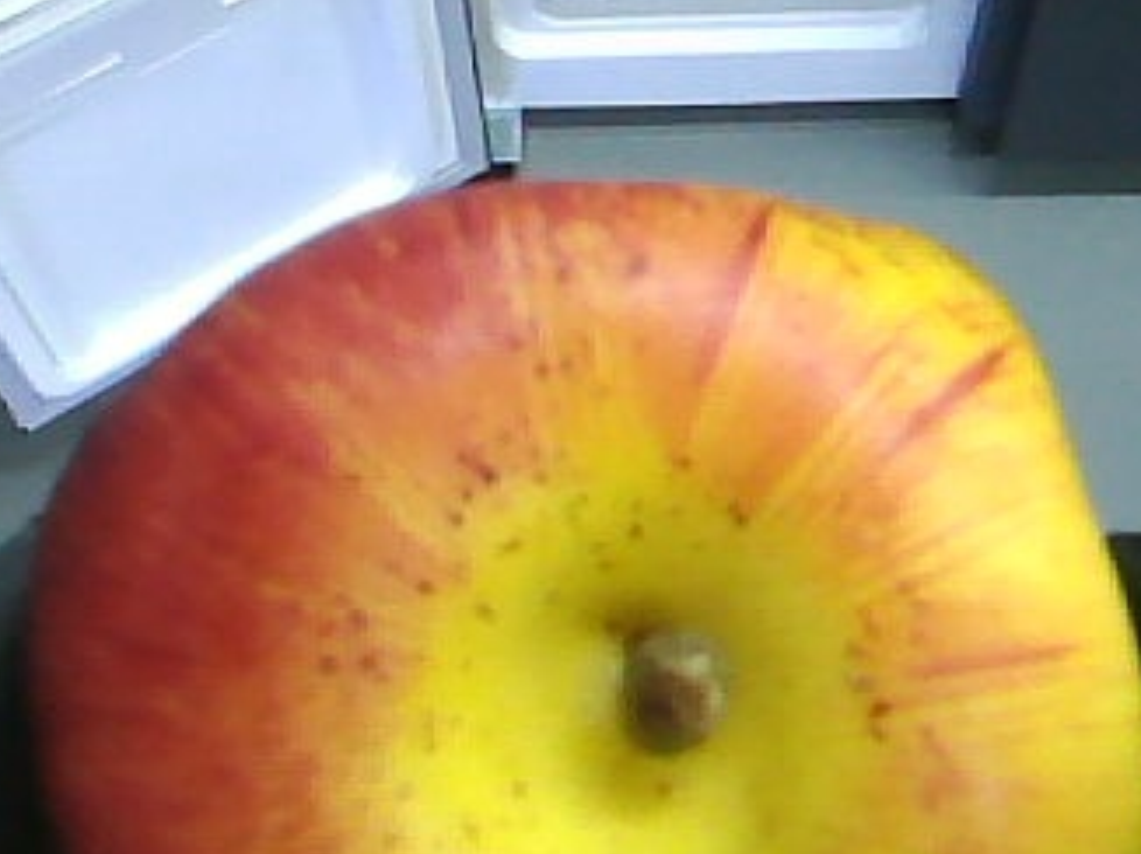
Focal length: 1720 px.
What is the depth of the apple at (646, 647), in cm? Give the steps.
Physical size ≈ 6.2 cm
Edges: (33, 647), (1132, 647)
Apparent size = 1132 - 33 = 1099 px
Distance = focal length · physical size / apparent size = 1720 · 6.2 / 1099 = 9.7 cm
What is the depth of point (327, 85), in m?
1.123
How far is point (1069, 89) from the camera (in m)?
1.208
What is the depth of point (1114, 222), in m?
1.301
